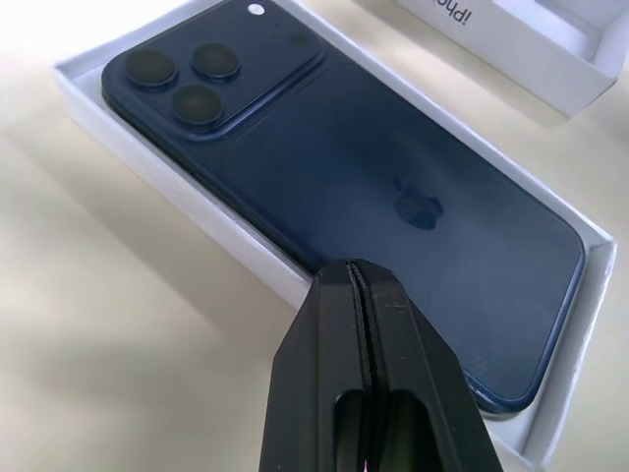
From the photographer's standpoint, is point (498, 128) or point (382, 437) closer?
point (382, 437)

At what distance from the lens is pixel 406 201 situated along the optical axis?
0.118m

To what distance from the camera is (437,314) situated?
0.340 feet

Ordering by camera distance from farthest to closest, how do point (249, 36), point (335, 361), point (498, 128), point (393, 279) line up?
point (498, 128), point (249, 36), point (393, 279), point (335, 361)

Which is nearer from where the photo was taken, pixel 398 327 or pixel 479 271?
pixel 398 327

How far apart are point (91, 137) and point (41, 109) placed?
0.020 m

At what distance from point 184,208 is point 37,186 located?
0.149 feet

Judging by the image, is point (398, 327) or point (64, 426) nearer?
point (398, 327)

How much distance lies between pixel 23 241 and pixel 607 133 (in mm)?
268

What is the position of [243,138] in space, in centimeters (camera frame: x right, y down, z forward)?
(-2.0, -2.8, 11.1)

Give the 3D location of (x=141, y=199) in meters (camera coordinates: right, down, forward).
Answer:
(-0.056, -0.012, 0.124)

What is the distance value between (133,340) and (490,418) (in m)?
0.098

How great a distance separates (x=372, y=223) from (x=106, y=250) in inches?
3.12

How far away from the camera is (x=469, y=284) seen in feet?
0.362

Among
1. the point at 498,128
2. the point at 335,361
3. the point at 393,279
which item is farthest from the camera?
the point at 498,128

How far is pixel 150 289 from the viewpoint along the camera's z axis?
114 mm

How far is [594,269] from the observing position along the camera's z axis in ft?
0.449

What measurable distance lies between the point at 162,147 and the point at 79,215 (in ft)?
0.120

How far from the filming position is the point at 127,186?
125mm

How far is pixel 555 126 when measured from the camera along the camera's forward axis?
7.82 inches

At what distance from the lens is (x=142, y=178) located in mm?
124

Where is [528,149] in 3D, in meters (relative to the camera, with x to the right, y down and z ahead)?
(0.103, -0.042, 0.186)

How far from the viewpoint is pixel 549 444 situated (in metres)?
0.102
